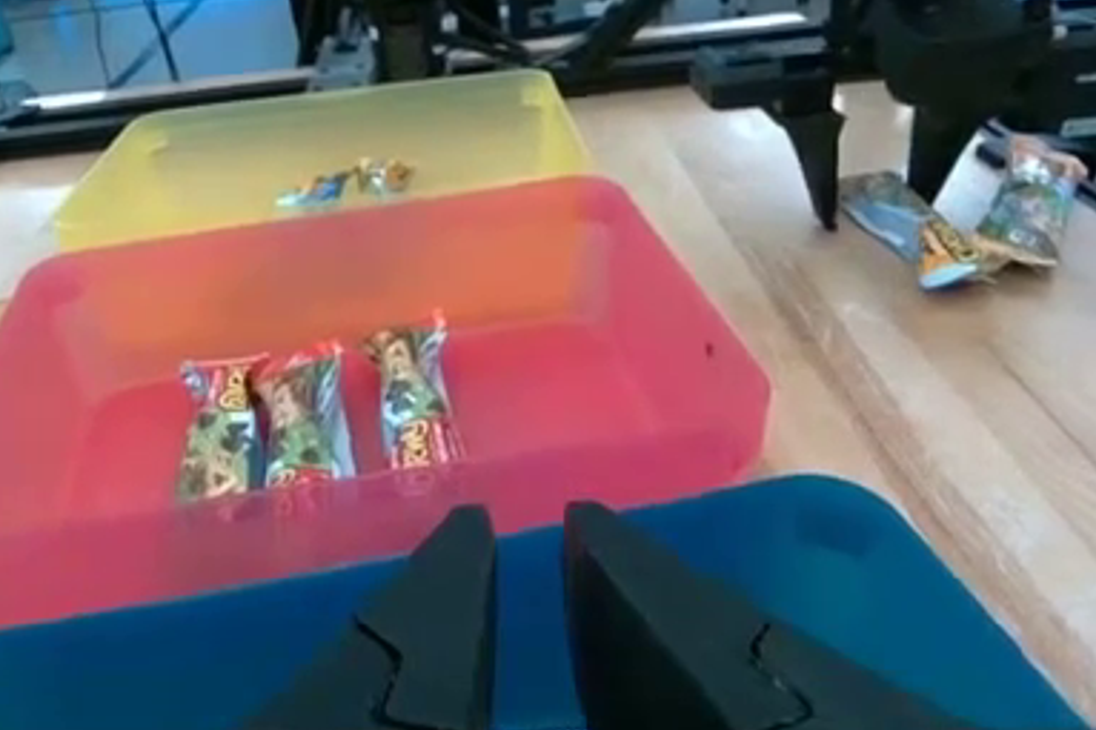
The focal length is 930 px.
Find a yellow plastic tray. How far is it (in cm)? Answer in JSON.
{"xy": [456, 133], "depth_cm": 56.9}
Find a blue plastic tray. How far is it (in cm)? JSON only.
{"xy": [854, 573], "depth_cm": 22.6}
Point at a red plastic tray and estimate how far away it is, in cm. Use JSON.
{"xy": [656, 347], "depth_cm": 36.7}
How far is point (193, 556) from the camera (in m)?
0.27
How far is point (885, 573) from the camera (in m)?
0.22
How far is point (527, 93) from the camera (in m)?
0.57
